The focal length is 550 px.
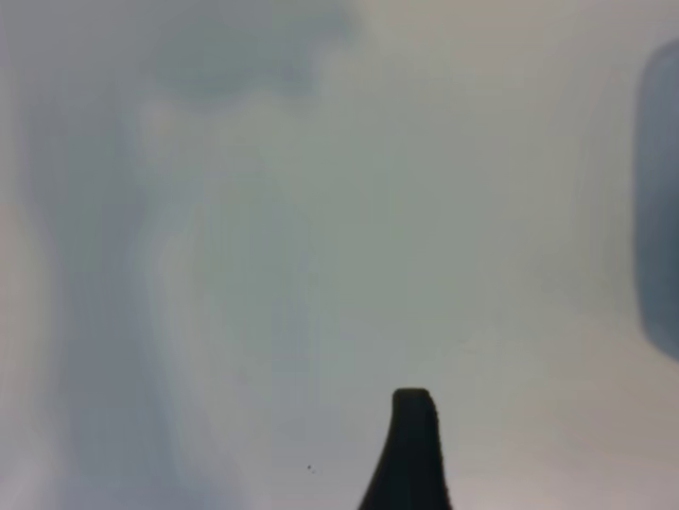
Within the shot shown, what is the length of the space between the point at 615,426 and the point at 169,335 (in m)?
0.303

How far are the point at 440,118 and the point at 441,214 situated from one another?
0.061 m

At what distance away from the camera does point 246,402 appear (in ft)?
1.178

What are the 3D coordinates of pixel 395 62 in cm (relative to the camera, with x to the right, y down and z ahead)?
(3.1, -11.3, 34.9)

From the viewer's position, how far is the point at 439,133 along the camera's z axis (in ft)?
1.160

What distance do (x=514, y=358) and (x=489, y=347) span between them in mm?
18

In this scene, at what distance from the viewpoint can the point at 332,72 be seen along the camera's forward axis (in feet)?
1.142

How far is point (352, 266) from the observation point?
357 mm

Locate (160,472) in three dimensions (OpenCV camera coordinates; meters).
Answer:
(-0.121, 0.150, 0.359)

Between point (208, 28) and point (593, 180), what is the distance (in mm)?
264

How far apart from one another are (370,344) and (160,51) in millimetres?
228

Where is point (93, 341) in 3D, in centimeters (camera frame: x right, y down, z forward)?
(-16.1, 6.4, 35.2)

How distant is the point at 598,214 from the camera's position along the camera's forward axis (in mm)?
362

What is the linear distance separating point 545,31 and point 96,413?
377 millimetres

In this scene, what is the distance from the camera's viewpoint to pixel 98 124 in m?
0.343

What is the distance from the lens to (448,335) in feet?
1.190

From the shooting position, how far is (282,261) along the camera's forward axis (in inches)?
13.95

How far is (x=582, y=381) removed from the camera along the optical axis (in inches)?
14.55
